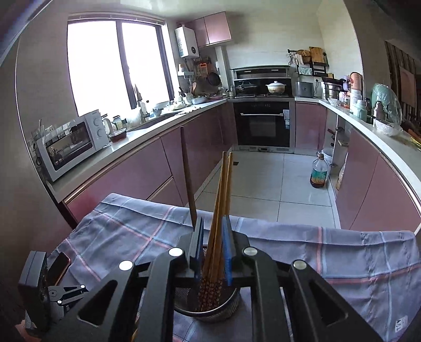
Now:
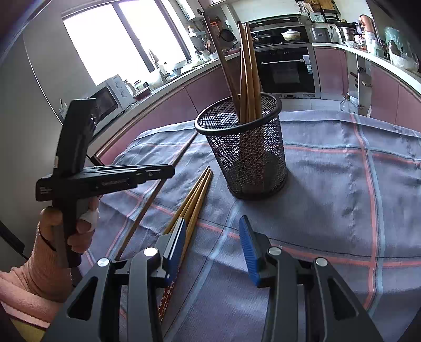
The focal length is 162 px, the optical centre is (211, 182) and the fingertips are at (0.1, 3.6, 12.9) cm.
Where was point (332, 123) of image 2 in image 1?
[297, 245]
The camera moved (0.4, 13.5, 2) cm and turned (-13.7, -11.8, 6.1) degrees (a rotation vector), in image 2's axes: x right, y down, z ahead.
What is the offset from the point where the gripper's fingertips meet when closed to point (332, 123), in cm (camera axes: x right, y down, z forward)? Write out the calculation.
Same point in image 1: (297, 245)
Lens distortion: too large to triangulate
Depth by eye ≈ 20.5 cm
Right of the camera ≈ 20.7 cm
Down from the camera ≈ -10.1 cm
From the fingertips = (right, down, depth) - fingertips = (20.7, -10.1, 20.5) - (0.1, 3.6, 12.9) = (20.6, -13.7, 7.6) cm
Between the fingers? no
